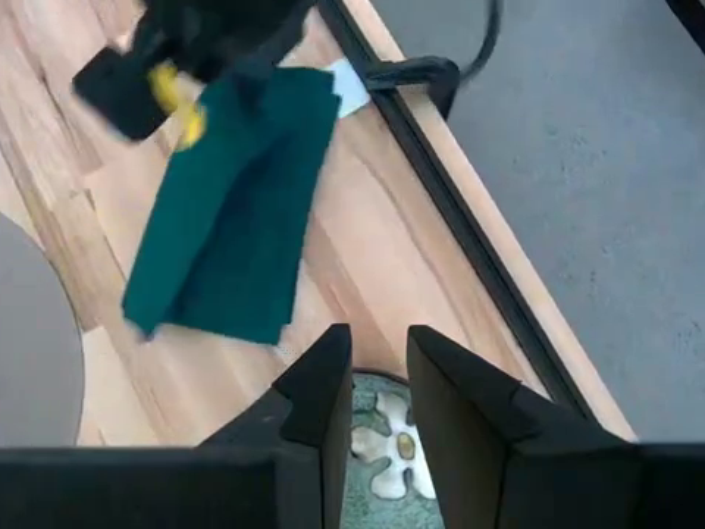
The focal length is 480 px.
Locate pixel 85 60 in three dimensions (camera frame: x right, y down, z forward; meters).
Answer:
(-0.260, -0.198, 0.454)

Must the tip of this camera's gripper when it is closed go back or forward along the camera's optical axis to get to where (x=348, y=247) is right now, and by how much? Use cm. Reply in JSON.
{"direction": "forward", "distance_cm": 31.3}

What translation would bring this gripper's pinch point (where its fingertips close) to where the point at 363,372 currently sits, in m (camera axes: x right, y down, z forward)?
(0.002, 0.072, 0.293)

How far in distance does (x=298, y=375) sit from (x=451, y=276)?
351 mm

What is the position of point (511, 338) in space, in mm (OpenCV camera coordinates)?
(135, 63, 408)

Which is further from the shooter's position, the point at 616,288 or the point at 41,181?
the point at 616,288

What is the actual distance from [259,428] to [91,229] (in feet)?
1.456

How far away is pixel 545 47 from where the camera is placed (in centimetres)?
127.3

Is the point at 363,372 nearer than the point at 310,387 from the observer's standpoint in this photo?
No

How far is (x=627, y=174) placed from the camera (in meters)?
1.224

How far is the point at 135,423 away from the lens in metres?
0.415

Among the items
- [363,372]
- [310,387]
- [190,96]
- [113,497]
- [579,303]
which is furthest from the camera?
[579,303]

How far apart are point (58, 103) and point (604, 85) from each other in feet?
4.184

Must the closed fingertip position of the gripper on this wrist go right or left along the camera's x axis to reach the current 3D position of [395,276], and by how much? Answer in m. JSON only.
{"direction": "right", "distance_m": 0.030}

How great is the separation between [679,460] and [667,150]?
145.3 cm

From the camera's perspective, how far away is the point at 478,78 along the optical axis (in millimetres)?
1272

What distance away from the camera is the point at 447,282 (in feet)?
1.363

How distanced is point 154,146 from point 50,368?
22.4cm

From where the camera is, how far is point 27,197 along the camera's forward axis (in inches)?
17.40

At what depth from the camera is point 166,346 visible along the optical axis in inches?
16.58

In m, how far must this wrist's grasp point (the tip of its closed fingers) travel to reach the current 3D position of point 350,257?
0.314

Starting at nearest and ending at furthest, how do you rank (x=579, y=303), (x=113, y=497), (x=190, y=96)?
(x=113, y=497)
(x=190, y=96)
(x=579, y=303)

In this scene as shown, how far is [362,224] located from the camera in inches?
16.70

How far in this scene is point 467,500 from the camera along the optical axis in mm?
73

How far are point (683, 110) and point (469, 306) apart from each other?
3.912 ft

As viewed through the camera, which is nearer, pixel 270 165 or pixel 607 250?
pixel 270 165

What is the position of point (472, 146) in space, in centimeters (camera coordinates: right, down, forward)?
(31.1, -30.8, 125.1)
